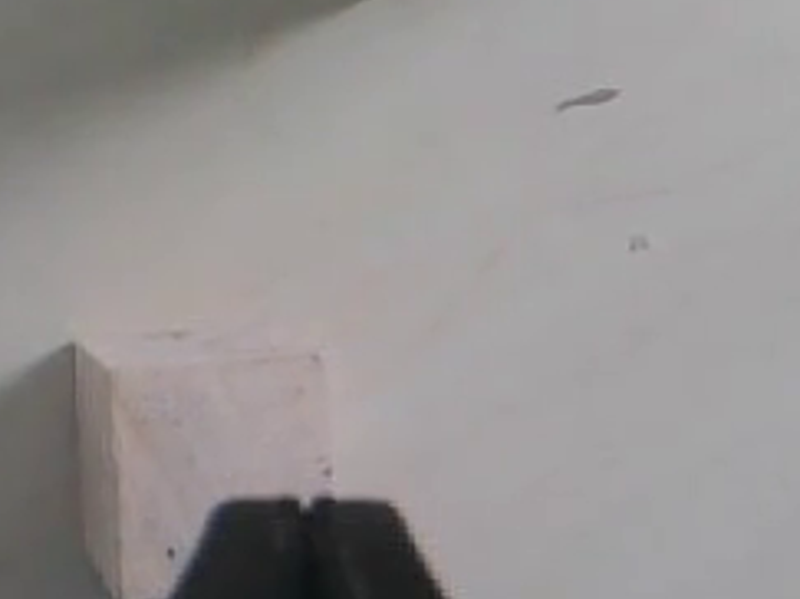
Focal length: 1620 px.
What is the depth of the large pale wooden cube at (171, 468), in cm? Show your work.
Physical size ≈ 4.6 cm
Edges: (80, 473), (330, 460)
Size in pixels = √((330 - 80)² + (473 - 460)²) = 250 px
Distance = focal length × physical size / size in pixels = 1620 × 4.6 / 250 = 29.8 cm
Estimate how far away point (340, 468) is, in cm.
32.2
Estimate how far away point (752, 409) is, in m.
0.347
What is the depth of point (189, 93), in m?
0.309
